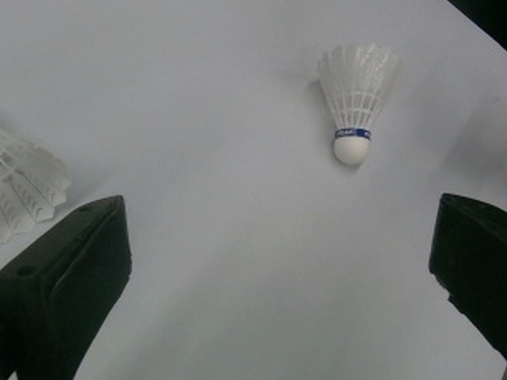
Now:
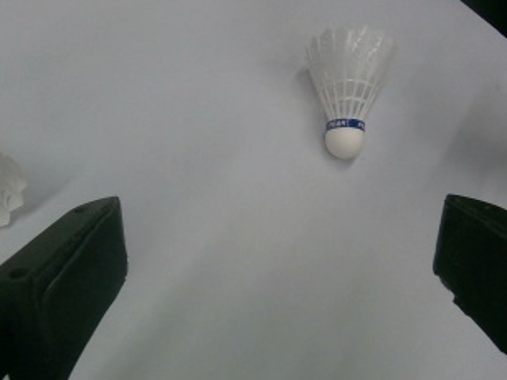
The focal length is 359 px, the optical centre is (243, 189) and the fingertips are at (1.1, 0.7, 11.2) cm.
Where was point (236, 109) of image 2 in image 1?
[252, 117]
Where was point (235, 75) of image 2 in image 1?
[251, 85]
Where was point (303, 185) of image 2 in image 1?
[312, 189]
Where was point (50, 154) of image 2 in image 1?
[87, 155]
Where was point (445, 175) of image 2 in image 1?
[443, 180]
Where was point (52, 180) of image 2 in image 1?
[89, 179]
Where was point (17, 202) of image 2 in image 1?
[60, 198]
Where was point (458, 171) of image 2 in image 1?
[456, 176]
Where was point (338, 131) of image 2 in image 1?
[346, 139]
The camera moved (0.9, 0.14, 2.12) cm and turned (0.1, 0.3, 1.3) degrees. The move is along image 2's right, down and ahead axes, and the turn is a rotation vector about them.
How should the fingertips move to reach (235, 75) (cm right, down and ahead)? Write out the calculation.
Match in image 1: (251, 85)
Lens distortion: small
Corrected for the turn = (251, 85) rotated by (-0.1, -0.3, -1.3) degrees = (247, 86)
Parallax in x = 247 - 235 = 12 px
Pixels from centre = 247 - 243 = 4 px
Depth = (focal length * move right - pixels from centre * move ahead) / parallax = (359 * 0.9 - 4 * 2.12) / 12 = (323.1 - 8.48) / 12 = 314.62 / 12 = 26.2 cm
Right of the camera = (x - centre x) * depth / focal length = (235 - 243) * 26.2 / 359 = -0.6 cm
Down from the camera = (y - centre y) * depth / focal length = (75 - 189) * 26.2 / 359 = -8.3 cm
From the fingertips = (right, down, depth) - fingertips = (-0.6, -8.3, 26.2) - (1.1, 0.7, 11.2) = (-1.7, -9.0, 15.0) cm
Between the fingers? no
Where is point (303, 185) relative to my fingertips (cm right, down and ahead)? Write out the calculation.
Match in image 1: (312, 189)
Lens distortion: small
Corrected for the turn = (312, 189) rotated by (-0.1, -0.3, -1.3) degrees = (310, 188)
Parallax in x = 310 - 303 = 7 px, too small to triangulate
Estimated depth: about 23.2 cm
Right of the camera = (x - centre x) * depth / focal length = (303 - 243) * 23.2 / 359 = 3.9 cm
Down from the camera = (y - centre y) * depth / focal length = (185 - 189) * 23.2 / 359 = -0.3 cm
From the fingertips = (right, down, depth) - fingertips = (3.9, -0.3, 23.2) - (1.1, 0.7, 11.2) = (2.8, -1.0, 12.0) cm
Between the fingers? no
